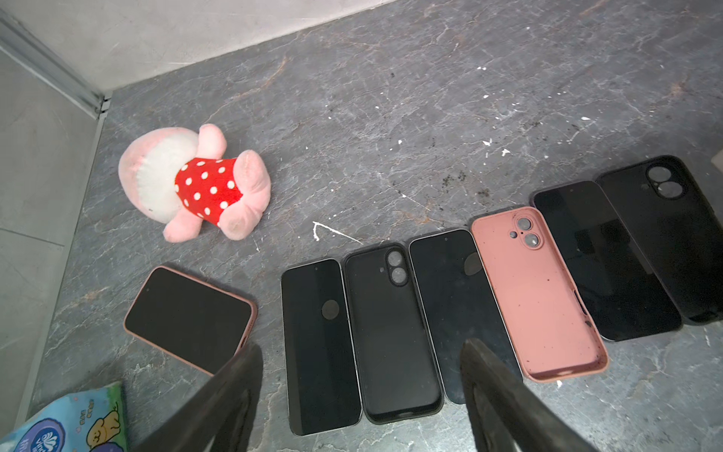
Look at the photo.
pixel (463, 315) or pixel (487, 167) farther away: pixel (487, 167)
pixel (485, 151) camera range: 32.5 centimeters
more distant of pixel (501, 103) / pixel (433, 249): pixel (501, 103)
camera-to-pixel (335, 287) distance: 28.1 centimeters
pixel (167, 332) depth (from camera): 28.2 centimeters
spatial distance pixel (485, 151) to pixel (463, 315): 19.3 centimeters
